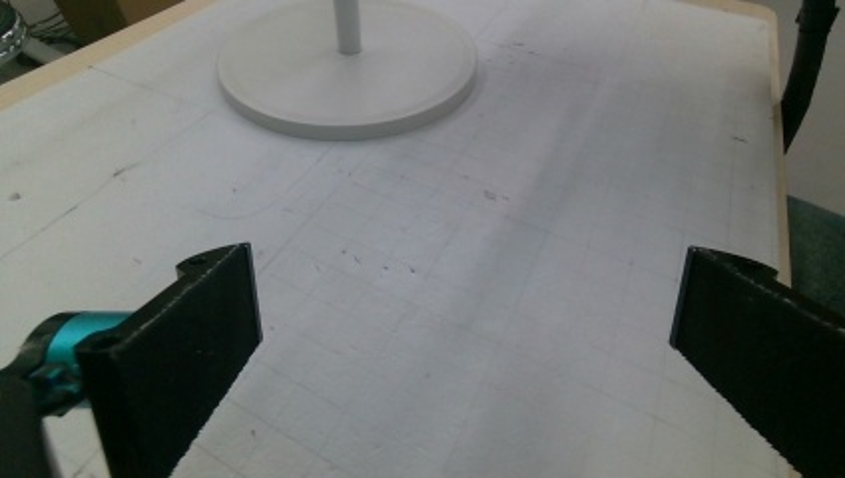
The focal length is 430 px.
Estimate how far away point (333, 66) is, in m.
0.342
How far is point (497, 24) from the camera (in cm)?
42.4
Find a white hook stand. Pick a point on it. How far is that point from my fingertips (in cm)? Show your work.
Where the fingertips would meet: at (459, 267), depth: about 11.4 cm
White hook stand: at (373, 90), depth: about 32.2 cm
Ahead = object depth - fingertip depth = 32.2 - 11.4 = 20.8 cm
Right of the fingertips: about -4.6 cm
Down from the fingertips: about -11.8 cm
Total distance = sqrt(ahead^2 + right^2 + down^2) = sqrt(20.8^2 + (-4.6)^2 + (-11.8)^2) = 24.4 cm
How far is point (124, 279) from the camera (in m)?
0.221
